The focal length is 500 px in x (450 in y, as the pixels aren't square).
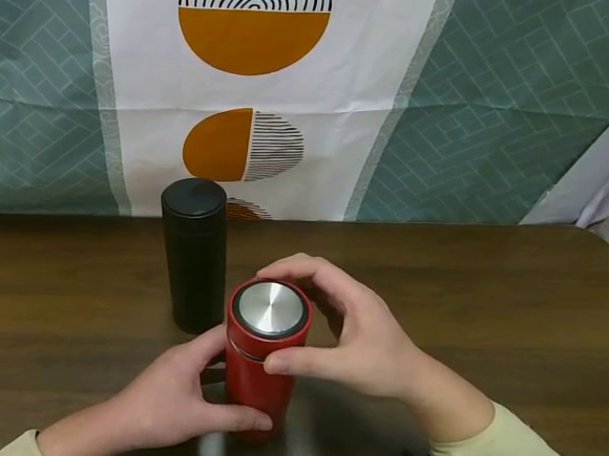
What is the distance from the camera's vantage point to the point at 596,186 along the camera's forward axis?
2.612ft

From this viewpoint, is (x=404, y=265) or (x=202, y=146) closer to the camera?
(x=202, y=146)

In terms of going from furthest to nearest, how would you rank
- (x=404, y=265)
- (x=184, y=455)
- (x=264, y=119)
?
(x=404, y=265)
(x=264, y=119)
(x=184, y=455)

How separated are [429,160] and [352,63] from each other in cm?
22.4

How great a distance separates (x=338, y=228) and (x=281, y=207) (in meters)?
0.104

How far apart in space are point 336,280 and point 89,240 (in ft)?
1.459

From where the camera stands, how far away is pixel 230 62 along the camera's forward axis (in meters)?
0.507

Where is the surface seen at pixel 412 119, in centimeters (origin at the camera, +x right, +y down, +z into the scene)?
(13.6, -15.6, 65.4)

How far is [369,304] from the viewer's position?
404mm

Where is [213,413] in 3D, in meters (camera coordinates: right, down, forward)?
(-0.078, 0.174, 0.429)

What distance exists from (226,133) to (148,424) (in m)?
0.355

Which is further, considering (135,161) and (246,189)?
(246,189)

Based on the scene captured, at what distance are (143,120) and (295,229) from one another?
1.065 ft

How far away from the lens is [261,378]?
0.434 meters

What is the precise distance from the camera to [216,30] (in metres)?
0.478

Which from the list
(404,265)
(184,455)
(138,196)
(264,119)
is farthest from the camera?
(404,265)

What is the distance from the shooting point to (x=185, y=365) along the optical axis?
43.2 centimetres

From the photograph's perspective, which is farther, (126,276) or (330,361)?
(126,276)

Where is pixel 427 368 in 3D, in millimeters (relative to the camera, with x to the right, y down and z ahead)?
(92, 119, 417)

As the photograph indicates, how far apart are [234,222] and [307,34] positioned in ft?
1.183

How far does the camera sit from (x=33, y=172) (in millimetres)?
578

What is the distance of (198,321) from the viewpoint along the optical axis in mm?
563

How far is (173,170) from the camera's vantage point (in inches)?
24.01
